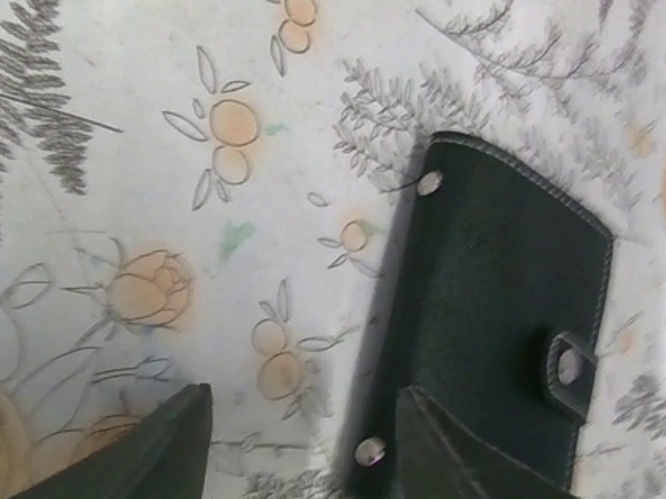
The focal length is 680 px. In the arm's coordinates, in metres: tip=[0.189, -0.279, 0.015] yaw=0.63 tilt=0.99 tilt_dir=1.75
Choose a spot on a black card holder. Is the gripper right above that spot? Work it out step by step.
Black card holder: pixel (497, 308)
Where the gripper would land: (270, 392)
Gap right in the image ≈ 0.065 m
Gap up in the image ≈ 0.019 m
Image right, in the arm's axes = (cos(yaw), sin(yaw)) = (cos(0.63), sin(0.63)) = (0.808, 0.589)
Image up, in the arm's axes = (-sin(yaw), cos(yaw)) = (-0.589, 0.808)
Move = gap right × image right + gap up × image up = 0.065 × (0.808, 0.589) + 0.019 × (-0.589, 0.808) = (0.041, 0.054) m
Target = tip + move = (0.189, -0.279) + (0.041, 0.054) = (0.230, -0.225) m
Distance to move = √(0.041² + 0.054²) = 0.068 m
Lined up (within 0.02 m)? 0.068 ≥ 0.02, so no
